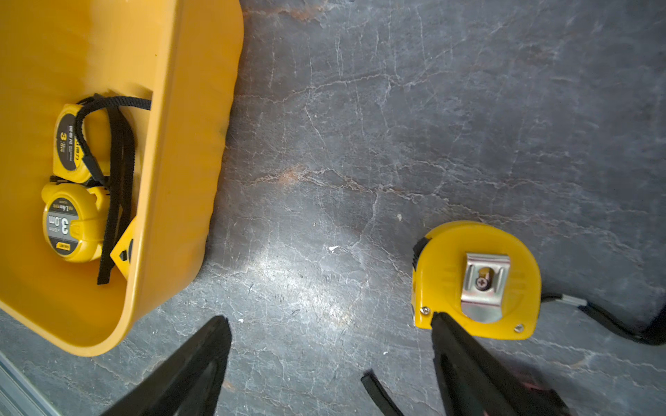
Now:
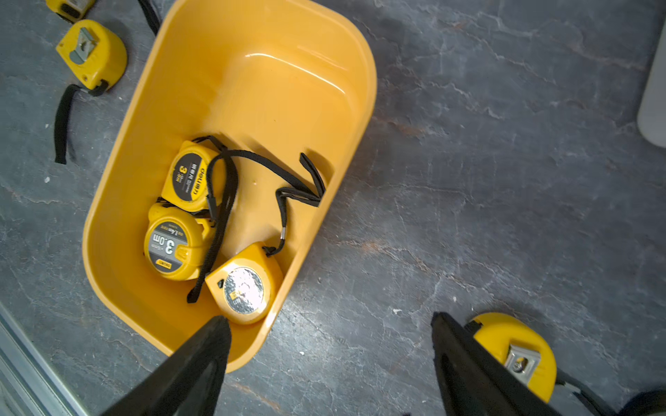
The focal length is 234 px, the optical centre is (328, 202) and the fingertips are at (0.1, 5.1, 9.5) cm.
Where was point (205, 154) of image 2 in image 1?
[76, 111]
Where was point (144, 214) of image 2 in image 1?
[37, 196]
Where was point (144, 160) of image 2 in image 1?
[20, 134]
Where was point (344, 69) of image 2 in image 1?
out of view
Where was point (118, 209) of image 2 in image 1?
[8, 197]
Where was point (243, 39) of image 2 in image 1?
out of view
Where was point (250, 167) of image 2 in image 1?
[143, 119]
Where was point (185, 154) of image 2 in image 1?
[62, 118]
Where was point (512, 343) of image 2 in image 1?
[468, 251]
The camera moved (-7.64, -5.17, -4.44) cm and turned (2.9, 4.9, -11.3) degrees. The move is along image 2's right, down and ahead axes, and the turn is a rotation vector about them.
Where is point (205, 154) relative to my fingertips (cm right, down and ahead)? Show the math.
Match in image 1: (76, 111)
Lens distortion: small
Without the rotation = (76, 111) rotated by (-2.9, -4.9, 11.3) degrees = (60, 63)
Shift in x = 60 - 205 = -145 px
Pixels from centre = 60 - 328 = -268 px
Depth = (focal length * move right - pixels from centre * move ahead) / shift = (234 * (-7.64) - (-268) * (-4.44)) / (-145) = (-1787.76 - 1189.92) / (-145) = -2977.68 / (-145) = 20.5 cm
Right of the camera ~ -10.8 cm
Down from the camera ~ -3.9 cm
From the fingertips = (right, down, depth) - fingertips = (-10.8, -3.9, 20.5) - (0.1, 5.1, 9.5) = (-10.9, -9.0, 11.0) cm
Between the fingers? no
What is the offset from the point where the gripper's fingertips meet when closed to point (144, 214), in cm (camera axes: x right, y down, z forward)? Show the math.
Match in image 1: (37, 196)
Lens distortion: small
Without the rotation = (37, 196) rotated by (-2.9, -4.9, 11.3) degrees = (-11, 142)
Shift in x = -11 - 144 = -155 px
Pixels from centre = -11 - 328 = -339 px
Depth = (focal length * move right - pixels from centre * move ahead) / shift = (234 * (-7.64) - (-339) * (-4.44)) / (-155) = (-1787.76 - 1505.16) / (-155) = -3292.92 / (-155) = 21.2 cm
Right of the camera = (x - centre x) * depth / focal length = (144 - 328) * 21.2 / 234 = -16.7 cm
Down from the camera = (y - centre y) * depth / focal length = (214 - 202) * 21.2 / 234 = 1.1 cm
From the fingertips = (right, down, depth) - fingertips = (-16.7, 1.1, 21.2) - (0.1, 5.1, 9.5) = (-16.8, -4.0, 11.7) cm
Between the fingers? no
